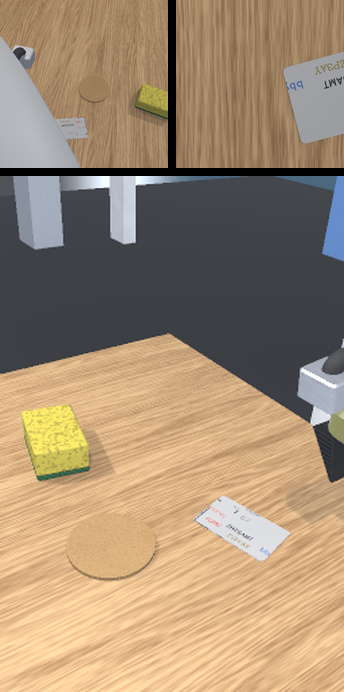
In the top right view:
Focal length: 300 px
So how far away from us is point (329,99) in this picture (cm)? 21.0
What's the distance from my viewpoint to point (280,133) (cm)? 20.9
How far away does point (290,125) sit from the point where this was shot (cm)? 20.9
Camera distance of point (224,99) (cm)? 20.2
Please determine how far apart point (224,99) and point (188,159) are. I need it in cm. 4.9
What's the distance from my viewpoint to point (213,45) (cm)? 19.7
